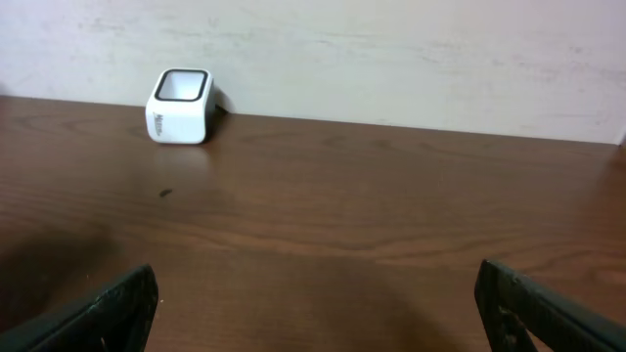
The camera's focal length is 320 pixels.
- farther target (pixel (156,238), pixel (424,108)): Pixel (424,108)
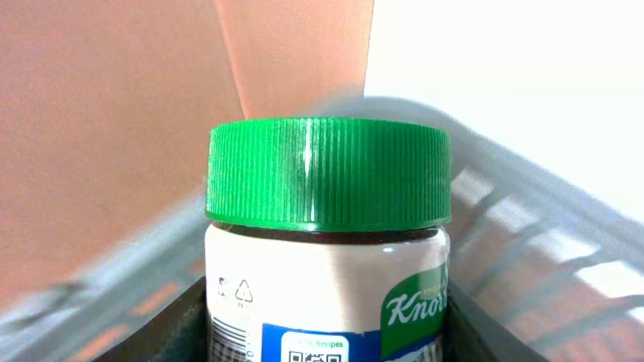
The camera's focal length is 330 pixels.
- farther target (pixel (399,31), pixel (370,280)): Pixel (399,31)
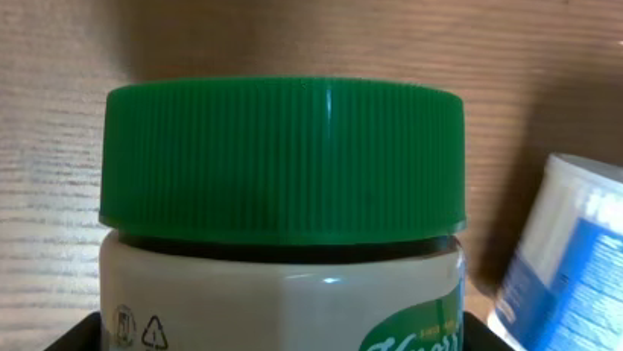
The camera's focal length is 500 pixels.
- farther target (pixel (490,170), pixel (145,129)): Pixel (490,170)
